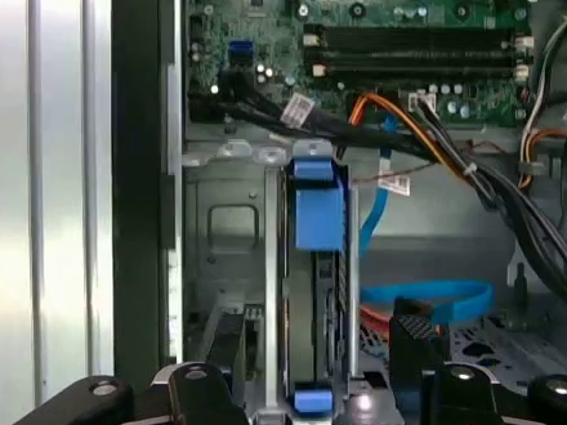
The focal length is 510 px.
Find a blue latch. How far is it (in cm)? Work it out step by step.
Pixel: (320, 205)
Endpoints: (318, 157), (320, 250)
Size in the image = sqrt((320 - 318)**2 + (250 - 157)**2) = 93 px
True size ~ 4.0 cm
Depth = focal length * true size / size in the image = 510 * 4.0 / 93 = 21.9 cm
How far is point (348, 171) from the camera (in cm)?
23.4
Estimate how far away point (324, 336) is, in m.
0.228
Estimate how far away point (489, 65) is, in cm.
35.8
